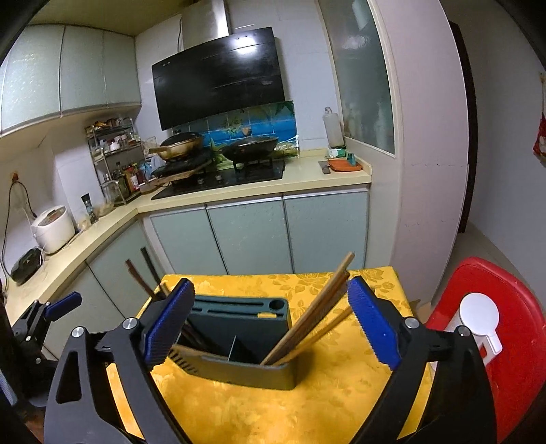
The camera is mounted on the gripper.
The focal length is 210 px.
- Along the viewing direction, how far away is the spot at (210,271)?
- Estimated at 114.6 centimeters.
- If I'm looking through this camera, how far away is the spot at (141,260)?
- The camera is 100.7 centimeters from the spot at (141,260).
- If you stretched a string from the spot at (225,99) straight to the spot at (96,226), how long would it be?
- Close to 105.3 centimeters.
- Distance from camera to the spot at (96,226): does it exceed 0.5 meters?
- yes
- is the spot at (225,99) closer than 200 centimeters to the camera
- yes
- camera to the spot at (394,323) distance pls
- It's about 7.1 centimeters away.
